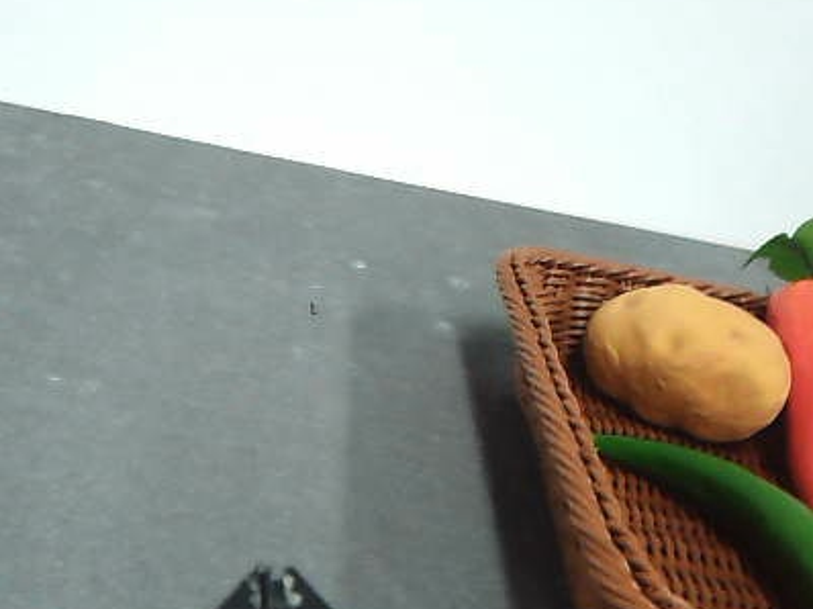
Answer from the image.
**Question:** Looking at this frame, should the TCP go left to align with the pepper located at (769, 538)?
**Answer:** no

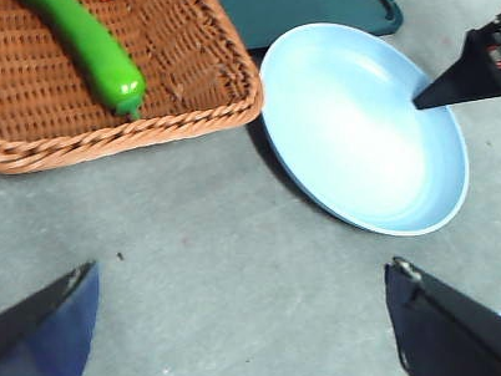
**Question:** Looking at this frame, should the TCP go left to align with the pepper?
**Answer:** yes

